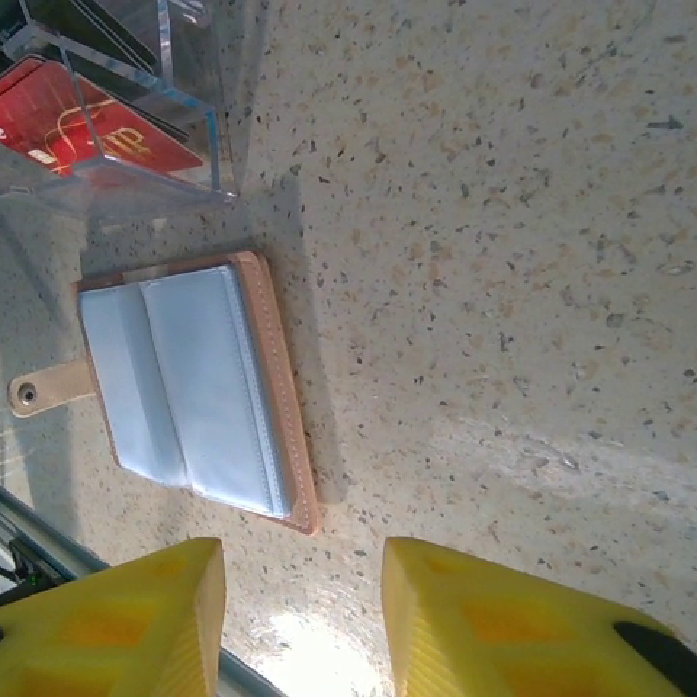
Q: sideways move needed to align with the card holder at (192, 384)?
A: 43mm left.
Q: How far past the fingertips, in the pointing direction, is the card holder at (192, 384)?
A: 131mm.
Q: Relative to the gripper, how far over to the left or right is the credit cards at (67, 122)?
A: 77mm left.
Q: How far must I push the gripper forward so the fingertips line up with the credit cards at (67, 122)?
A: 133mm.
